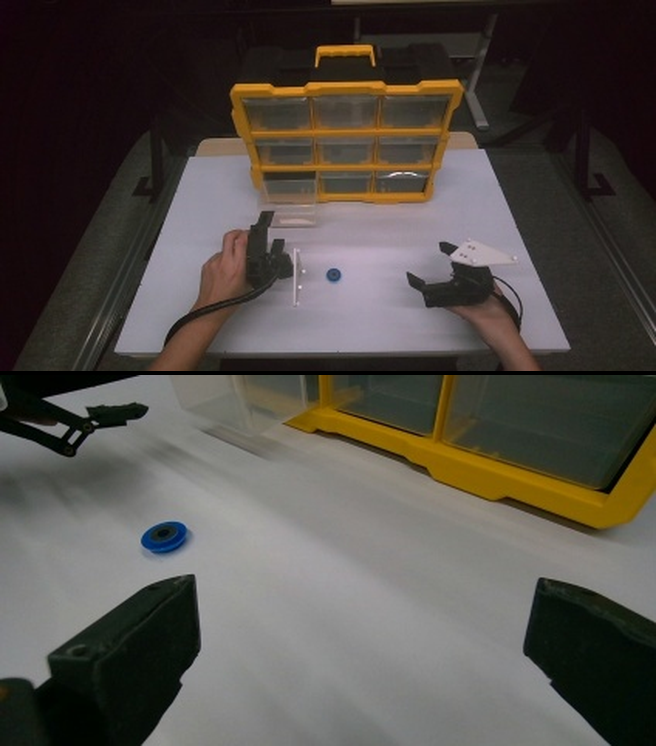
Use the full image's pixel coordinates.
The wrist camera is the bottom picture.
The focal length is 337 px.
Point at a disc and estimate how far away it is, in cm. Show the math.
Pixel: (164, 537)
Endpoints: (141, 543), (185, 532)
Span in the image = √((185 - 141)² + (543 - 532)²) = 45 px
True span ≈ 2.9 cm
Distance from the camera = focal length · true span / span in the image = 337 · 2.9 / 45 = 21.7 cm
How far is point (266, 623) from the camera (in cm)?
17.8
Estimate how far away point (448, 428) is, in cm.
25.1
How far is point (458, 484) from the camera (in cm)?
25.7
